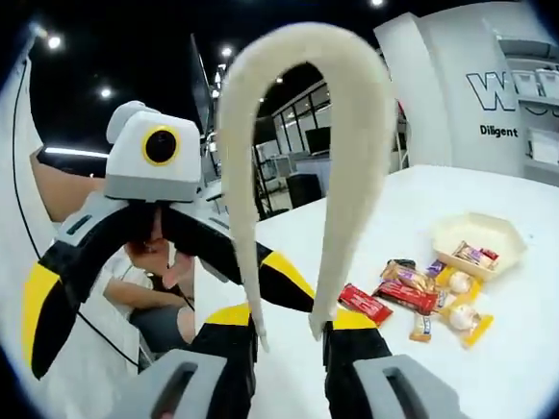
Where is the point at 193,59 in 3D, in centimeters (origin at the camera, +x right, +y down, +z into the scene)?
(-36.1, -62.9, 61.6)

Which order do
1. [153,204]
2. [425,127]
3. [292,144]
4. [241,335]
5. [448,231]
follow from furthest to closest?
[292,144] → [425,127] → [448,231] → [153,204] → [241,335]

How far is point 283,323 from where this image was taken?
0.25m

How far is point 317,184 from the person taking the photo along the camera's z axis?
2632 mm

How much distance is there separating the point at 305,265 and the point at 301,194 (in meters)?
2.47

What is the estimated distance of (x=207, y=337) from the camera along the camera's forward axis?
67 millimetres

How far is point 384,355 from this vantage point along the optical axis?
0.188 feet

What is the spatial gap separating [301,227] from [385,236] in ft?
0.78

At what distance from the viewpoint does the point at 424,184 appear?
2.071ft

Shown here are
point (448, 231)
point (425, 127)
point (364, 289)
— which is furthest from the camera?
point (425, 127)

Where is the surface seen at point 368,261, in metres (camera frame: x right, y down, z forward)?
(0.160, 0.093, 0.330)

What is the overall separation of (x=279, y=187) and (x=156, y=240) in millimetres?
4086

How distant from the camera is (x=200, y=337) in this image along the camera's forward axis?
2.59 inches

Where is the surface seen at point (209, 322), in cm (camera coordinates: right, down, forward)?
(-3.2, 5.1, 7.8)

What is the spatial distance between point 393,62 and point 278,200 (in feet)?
9.75

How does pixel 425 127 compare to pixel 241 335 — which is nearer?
pixel 241 335

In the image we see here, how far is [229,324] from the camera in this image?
7.8 centimetres

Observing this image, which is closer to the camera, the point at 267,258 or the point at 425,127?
the point at 267,258

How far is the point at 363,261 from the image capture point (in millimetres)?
334

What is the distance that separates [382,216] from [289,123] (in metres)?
5.29

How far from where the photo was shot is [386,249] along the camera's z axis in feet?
1.14

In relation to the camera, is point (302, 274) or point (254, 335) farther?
point (302, 274)

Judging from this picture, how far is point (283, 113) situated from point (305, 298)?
226.50 inches
